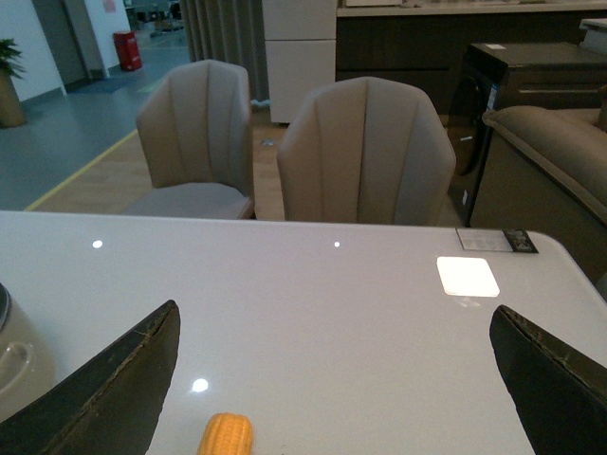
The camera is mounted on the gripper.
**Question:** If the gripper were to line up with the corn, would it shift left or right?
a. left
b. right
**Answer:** a

